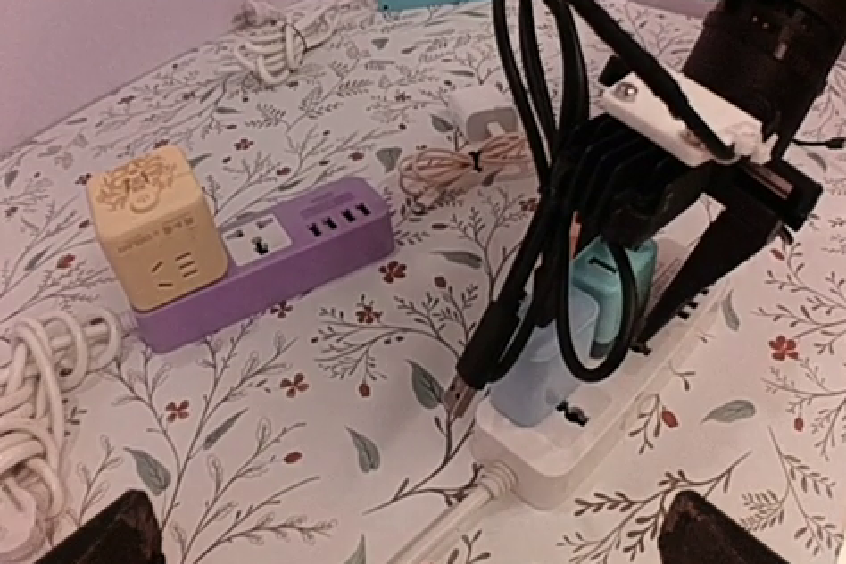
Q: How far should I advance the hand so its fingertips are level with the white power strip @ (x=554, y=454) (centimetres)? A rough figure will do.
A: Approx. 10 centimetres.
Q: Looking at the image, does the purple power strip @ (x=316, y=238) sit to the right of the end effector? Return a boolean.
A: false
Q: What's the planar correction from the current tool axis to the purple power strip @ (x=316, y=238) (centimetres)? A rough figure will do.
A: To line the gripper up with the purple power strip @ (x=316, y=238) in its own frame, it should move 5 centimetres to the left and 6 centimetres down.
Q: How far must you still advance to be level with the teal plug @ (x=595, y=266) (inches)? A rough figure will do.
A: Approximately 6 inches.
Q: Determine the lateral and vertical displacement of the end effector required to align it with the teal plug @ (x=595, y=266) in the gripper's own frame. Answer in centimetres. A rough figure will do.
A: To center the teal plug @ (x=595, y=266) on the tool axis, the gripper moves 7 centimetres to the right and 3 centimetres down.
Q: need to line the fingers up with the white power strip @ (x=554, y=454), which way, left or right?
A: Should be right.
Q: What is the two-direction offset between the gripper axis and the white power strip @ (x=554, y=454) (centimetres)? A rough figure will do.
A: The in-plane displacement from the gripper axis to the white power strip @ (x=554, y=454) amounts to 6 centimetres to the right and 9 centimetres down.
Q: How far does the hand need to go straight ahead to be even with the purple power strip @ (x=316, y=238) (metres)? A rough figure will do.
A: I'd say 0.24 metres.
